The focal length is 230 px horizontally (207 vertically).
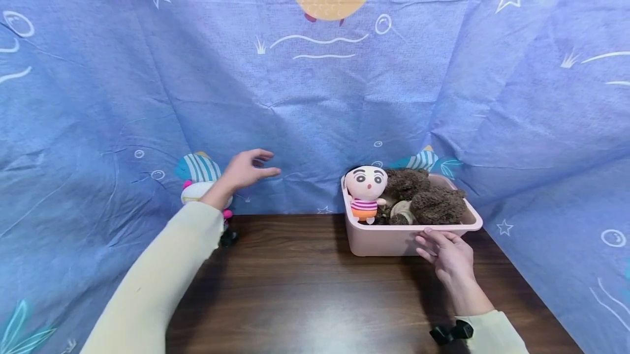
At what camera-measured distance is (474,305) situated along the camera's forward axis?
398mm

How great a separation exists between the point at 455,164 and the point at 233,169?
1.932 feet

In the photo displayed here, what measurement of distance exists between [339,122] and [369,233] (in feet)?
1.025

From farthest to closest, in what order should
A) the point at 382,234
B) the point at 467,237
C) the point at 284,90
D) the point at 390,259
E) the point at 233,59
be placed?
the point at 467,237 > the point at 390,259 > the point at 382,234 > the point at 284,90 > the point at 233,59

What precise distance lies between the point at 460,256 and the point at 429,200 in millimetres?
135

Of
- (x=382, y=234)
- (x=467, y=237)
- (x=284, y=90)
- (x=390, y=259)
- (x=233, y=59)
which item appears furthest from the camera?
(x=467, y=237)

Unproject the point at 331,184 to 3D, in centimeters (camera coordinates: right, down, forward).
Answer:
(4.9, 2.3, 69.4)

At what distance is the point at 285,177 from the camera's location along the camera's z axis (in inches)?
25.95

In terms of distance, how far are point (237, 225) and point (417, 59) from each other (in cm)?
67.8

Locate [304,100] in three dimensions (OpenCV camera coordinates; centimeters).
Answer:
(-2.4, -19.0, 50.8)

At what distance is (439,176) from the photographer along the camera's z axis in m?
0.674

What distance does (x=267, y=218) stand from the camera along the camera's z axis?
761 millimetres

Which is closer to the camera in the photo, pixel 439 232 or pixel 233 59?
pixel 233 59

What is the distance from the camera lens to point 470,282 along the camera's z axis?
0.413 metres

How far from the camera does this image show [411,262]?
25.04 inches

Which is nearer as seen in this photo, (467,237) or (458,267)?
(458,267)

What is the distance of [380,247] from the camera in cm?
59.9

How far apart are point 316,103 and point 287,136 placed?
10.8 centimetres

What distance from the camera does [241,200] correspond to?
0.704 m

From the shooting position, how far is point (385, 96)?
1.636 feet

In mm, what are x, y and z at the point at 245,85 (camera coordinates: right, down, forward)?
(-137, -202, 455)

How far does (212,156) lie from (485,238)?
85.1 centimetres

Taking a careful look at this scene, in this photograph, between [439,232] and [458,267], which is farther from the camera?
[439,232]
